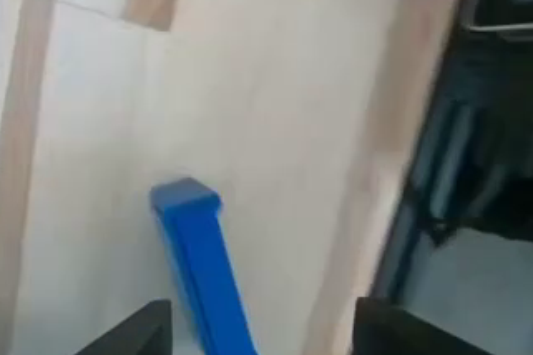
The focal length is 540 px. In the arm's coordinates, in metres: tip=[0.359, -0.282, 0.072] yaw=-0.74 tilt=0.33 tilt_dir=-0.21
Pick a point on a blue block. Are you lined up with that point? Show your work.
Blue block: at (186, 204)
Where the gripper would land: (211, 268)
Gap right in the image ≈ -0.007 m
Gap up in the image ≈ 0.018 m
Image right, in the arm's axes = (cos(yaw), sin(yaw)) = (cos(-0.74), sin(-0.74)) = (0.738, -0.674)
Image up, in the arm's axes = (-sin(yaw), cos(yaw)) = (0.674, 0.738)
Move = gap right * image right + gap up * image up = -0.007 * (0.738, -0.674) + 0.018 * (0.674, 0.738) = (0.007, 0.018) m
Goal = tip + move = (0.359, -0.282) + (0.007, 0.018) = (0.366, -0.264) m
Length of the move = sqrt(0.007^2 + 0.018^2) = 0.019 m
Lined up (within 0.02 m)? 0.019 < 0.02, so yes
